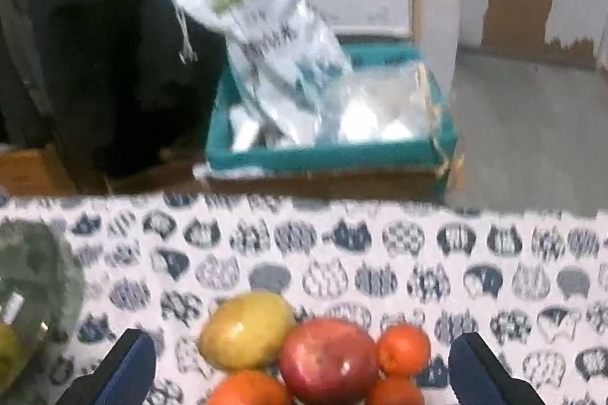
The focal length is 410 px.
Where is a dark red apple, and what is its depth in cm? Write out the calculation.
Pixel: (327, 360)
Opposite edges: (278, 364), (377, 364)
Apparent span = 377 - 278 = 99 px
Physical span ≈ 7.2 cm
Distance from the camera = focal length · physical span / apparent span = 410 · 7.2 / 99 = 29.8 cm
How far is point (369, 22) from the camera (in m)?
0.690
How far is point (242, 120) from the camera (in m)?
0.638
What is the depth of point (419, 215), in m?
0.398
